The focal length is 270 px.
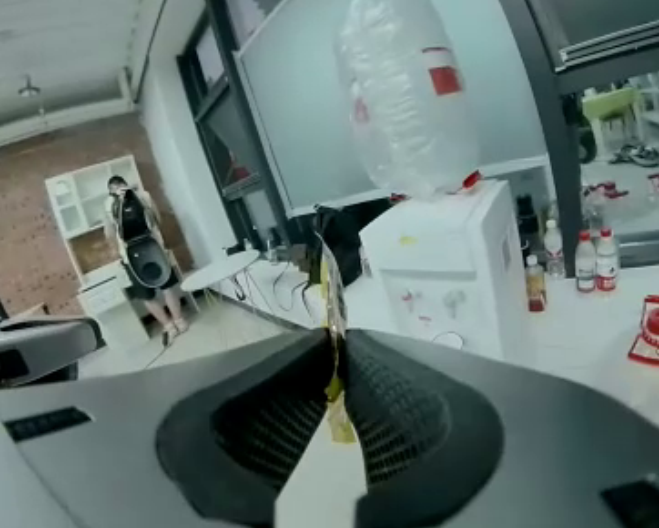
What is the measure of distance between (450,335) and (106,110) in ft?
13.951

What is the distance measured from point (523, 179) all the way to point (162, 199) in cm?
392.6

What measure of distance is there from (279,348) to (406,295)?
0.671 m

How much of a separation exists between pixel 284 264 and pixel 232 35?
6.348 ft

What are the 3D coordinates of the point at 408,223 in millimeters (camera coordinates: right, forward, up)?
(175, 590, 86)

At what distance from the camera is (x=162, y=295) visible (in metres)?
2.783

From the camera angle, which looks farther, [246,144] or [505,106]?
[246,144]

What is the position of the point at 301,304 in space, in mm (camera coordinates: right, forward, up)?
(-184, 1844, -272)

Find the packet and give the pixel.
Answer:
[328,281]

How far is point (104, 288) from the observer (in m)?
2.380

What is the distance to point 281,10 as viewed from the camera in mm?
1199

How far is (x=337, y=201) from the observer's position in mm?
1669

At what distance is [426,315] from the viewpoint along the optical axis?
73.3 centimetres

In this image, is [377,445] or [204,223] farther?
[204,223]

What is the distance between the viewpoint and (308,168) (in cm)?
172.3

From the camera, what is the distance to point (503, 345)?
593mm

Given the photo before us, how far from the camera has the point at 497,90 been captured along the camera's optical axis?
2.551 feet

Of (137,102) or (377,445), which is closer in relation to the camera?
(377,445)
